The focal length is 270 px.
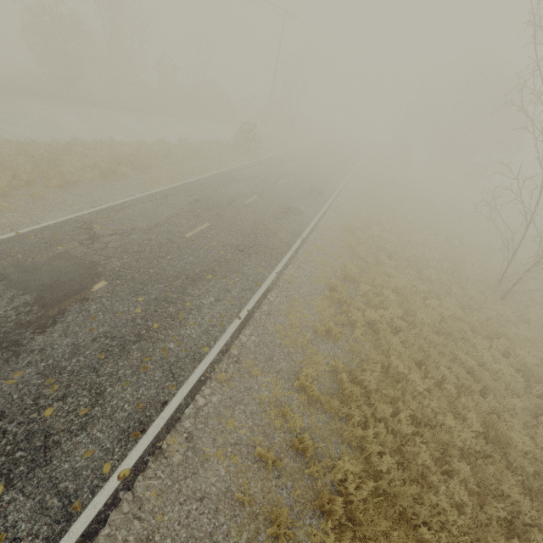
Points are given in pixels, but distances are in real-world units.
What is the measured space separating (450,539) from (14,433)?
7903 millimetres

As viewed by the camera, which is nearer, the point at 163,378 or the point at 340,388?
the point at 163,378

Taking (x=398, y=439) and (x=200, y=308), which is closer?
(x=398, y=439)

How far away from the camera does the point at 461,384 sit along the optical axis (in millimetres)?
8477

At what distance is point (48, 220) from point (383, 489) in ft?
40.5

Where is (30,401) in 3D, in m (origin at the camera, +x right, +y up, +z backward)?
(-4.26, -2.30, -4.79)

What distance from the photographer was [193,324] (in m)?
7.13

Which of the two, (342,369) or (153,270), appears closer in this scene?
(342,369)

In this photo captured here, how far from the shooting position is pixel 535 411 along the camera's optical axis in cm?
802

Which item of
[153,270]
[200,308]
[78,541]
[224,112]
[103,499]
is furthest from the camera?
[224,112]

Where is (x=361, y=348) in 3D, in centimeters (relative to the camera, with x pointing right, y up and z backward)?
(283, -240, -850)

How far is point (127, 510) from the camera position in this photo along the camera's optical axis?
13.8 feet

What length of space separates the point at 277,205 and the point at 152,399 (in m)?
12.0

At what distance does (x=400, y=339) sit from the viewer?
9047 mm

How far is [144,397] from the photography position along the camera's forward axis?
17.8 feet

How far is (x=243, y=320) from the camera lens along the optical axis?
25.7ft

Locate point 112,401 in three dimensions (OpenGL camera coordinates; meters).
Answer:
(-3.03, -2.48, -5.18)

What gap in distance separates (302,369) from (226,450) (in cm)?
248

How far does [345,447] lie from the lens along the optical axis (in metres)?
5.92

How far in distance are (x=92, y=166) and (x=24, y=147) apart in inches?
112

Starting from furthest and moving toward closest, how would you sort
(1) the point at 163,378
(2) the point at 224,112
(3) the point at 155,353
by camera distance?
(2) the point at 224,112 > (3) the point at 155,353 > (1) the point at 163,378
